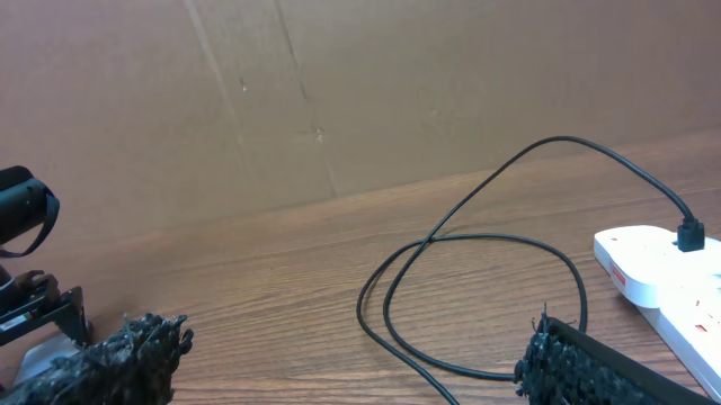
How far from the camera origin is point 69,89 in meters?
0.646

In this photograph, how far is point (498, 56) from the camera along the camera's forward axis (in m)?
0.536

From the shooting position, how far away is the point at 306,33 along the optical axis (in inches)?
21.93

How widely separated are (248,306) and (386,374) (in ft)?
0.680

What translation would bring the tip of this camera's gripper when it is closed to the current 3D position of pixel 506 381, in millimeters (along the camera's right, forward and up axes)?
(112, 178, -101)

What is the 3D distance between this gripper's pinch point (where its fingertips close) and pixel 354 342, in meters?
0.271

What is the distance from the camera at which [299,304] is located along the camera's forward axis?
42.0 centimetres

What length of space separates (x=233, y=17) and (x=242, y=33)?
0.025m

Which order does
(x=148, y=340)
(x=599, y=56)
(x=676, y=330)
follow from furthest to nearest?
(x=599, y=56), (x=676, y=330), (x=148, y=340)

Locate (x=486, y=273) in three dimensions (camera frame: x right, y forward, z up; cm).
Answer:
(13.5, 38.3, -7.7)

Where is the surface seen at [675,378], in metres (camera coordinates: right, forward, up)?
(0.213, 0.243, -0.119)

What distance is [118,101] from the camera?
64.5 cm

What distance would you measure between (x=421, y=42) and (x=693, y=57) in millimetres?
374

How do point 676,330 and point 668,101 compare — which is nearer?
point 676,330

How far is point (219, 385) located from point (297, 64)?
458 mm

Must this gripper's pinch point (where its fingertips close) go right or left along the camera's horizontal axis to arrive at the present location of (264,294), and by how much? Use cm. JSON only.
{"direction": "left", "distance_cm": 11.6}

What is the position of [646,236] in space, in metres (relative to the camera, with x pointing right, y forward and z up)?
(0.259, 0.324, -0.032)

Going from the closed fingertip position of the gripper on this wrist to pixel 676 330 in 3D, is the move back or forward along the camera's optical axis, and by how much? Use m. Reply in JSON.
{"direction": "forward", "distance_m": 0.155}

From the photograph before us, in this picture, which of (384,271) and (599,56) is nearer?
(384,271)

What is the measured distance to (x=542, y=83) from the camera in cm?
54.3

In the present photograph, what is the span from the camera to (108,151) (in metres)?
0.692

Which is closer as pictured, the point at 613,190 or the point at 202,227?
the point at 613,190

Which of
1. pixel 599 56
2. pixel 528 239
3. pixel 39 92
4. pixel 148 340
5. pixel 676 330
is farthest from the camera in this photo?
pixel 39 92

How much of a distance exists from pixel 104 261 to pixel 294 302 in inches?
19.22

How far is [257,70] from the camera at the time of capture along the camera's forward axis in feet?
1.937

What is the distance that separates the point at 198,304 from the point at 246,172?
0.275 m

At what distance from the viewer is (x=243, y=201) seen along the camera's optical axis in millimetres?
703
